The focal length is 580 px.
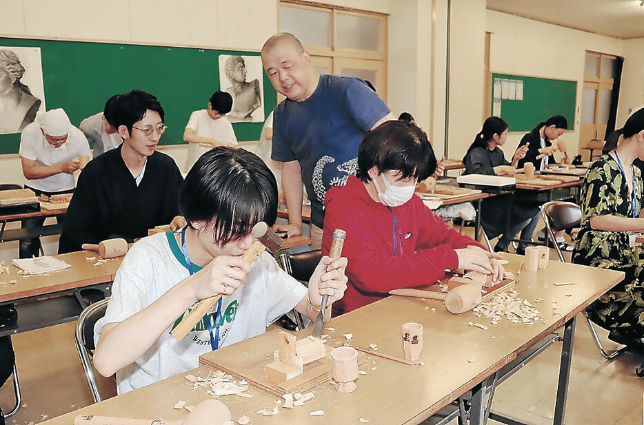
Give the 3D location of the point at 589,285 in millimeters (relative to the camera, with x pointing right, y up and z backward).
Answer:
(933, -255, -2033)

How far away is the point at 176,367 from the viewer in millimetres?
1513

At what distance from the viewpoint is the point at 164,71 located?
19.3 feet

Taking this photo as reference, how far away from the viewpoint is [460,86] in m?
8.66

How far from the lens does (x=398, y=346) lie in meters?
1.48

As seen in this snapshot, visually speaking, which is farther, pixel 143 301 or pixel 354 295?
pixel 354 295

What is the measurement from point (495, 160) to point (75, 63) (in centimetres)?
408

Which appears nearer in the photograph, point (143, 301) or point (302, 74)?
point (143, 301)

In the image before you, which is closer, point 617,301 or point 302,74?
point 302,74

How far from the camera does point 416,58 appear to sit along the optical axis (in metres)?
7.98

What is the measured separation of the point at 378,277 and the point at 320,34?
236 inches

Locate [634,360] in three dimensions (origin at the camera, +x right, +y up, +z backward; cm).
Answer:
(174, -83, -326)

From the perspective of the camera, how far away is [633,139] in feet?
9.48

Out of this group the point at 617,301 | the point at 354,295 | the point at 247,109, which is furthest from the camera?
the point at 247,109

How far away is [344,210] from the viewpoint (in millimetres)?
2100

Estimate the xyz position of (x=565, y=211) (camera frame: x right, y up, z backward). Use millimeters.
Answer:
(1500, 8, -3592)

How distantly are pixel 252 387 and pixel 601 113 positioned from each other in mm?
14543

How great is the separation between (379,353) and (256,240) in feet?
1.45

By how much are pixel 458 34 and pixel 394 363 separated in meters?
7.93

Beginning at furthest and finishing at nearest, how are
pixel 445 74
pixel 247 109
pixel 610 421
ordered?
pixel 445 74 > pixel 247 109 > pixel 610 421

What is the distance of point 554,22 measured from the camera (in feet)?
37.1

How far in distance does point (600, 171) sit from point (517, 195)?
2.48 metres

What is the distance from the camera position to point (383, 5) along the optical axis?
7.99 meters
